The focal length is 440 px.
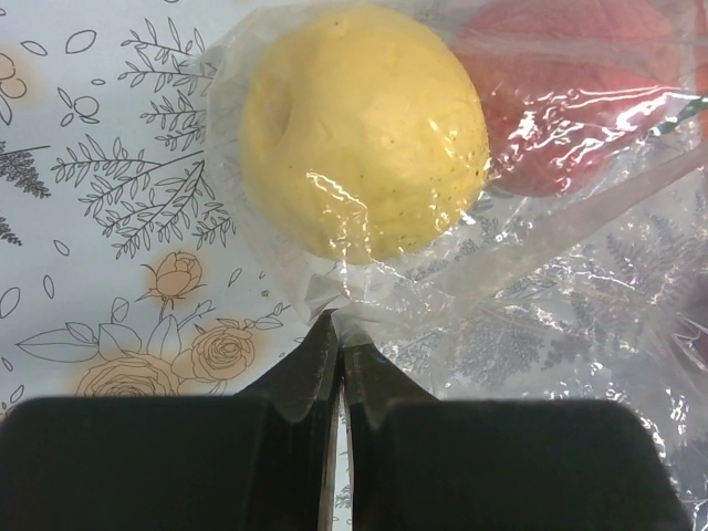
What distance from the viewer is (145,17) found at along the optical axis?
0.450ft

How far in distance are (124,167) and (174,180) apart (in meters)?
0.017

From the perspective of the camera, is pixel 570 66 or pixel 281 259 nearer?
pixel 570 66

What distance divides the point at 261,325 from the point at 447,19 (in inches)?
5.60

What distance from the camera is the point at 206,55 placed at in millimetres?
147

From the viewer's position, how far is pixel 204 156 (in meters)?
0.157

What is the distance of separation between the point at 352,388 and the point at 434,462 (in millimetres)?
54

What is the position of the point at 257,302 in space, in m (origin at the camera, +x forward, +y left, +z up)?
(0.183, 0.037, -0.014)

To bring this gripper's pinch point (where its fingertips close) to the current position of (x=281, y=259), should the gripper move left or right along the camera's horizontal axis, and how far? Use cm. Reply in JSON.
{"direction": "left", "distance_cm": 2.5}

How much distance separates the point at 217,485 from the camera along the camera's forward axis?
0.030 meters

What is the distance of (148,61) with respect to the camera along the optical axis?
14.1cm

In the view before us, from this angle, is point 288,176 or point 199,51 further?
point 199,51

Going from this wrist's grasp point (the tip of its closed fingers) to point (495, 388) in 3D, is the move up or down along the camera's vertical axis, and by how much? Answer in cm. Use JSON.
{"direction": "down", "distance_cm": 5.0}

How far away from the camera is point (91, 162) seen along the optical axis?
145 mm

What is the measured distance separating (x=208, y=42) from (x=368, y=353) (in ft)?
0.386

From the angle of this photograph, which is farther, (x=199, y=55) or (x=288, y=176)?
(x=199, y=55)

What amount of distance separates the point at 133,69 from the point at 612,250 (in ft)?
0.792

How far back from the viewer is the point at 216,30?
145mm

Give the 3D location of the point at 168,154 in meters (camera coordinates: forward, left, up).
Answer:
(0.152, 0.062, 0.041)

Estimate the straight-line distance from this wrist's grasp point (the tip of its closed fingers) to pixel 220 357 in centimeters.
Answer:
6.6

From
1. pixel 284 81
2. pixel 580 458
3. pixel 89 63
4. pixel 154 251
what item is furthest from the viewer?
pixel 154 251

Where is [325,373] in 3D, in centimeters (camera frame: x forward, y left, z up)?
(9.1, 0.4, -2.2)

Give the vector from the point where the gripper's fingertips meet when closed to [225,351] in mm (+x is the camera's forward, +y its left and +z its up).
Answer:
(35, 50, -17)

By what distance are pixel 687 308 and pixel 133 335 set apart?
317mm

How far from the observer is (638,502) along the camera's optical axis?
0.029 meters

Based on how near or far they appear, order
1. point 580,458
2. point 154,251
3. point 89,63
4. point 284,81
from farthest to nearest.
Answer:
1. point 154,251
2. point 89,63
3. point 284,81
4. point 580,458

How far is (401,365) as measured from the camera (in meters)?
0.212
